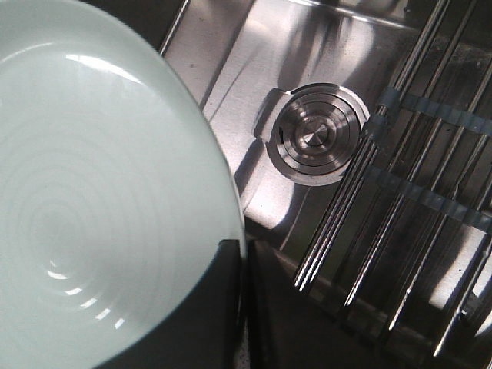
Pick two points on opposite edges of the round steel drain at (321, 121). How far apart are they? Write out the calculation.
Real size ≈ 13.9 cm
Endpoints: (293, 180), (339, 86)
Size in pixels = √((339 − 293)² + (180 − 86)²) = 105 px
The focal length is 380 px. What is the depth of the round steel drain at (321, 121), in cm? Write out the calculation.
Distance from the camera = focal length × real size ÷ size in pixels = 380 × 13.9 ÷ 105 = 50.3 cm
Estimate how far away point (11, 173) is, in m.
0.152
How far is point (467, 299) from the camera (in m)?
0.325
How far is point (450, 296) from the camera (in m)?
0.353
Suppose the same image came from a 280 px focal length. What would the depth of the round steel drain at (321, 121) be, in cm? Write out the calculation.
Distance from the camera = focal length × real size ÷ size in pixels = 280 × 13.9 ÷ 105 = 37.1 cm
